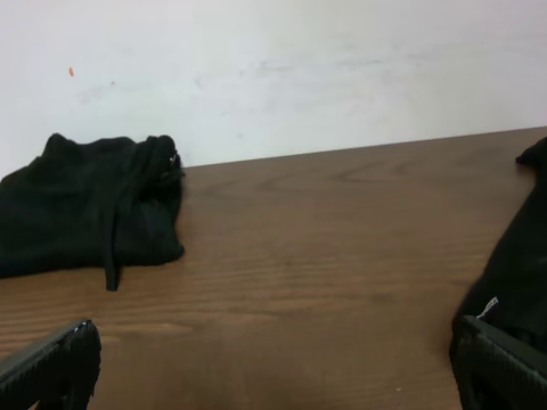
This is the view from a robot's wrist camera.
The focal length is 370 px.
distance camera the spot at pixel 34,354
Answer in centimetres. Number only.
7.2
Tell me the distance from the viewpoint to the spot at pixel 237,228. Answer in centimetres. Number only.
44.5
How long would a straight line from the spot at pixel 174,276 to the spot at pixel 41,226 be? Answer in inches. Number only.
6.2
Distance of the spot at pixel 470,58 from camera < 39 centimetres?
No
